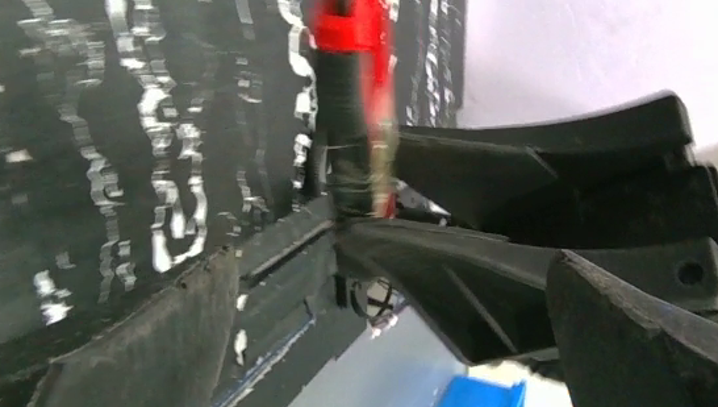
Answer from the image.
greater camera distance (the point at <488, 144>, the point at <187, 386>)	The point at <488, 144>
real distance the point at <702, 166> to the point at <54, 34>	261 millimeters
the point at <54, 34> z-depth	244 millimeters
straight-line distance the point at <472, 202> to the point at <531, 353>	65 millimeters
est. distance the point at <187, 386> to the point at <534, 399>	978 millimeters
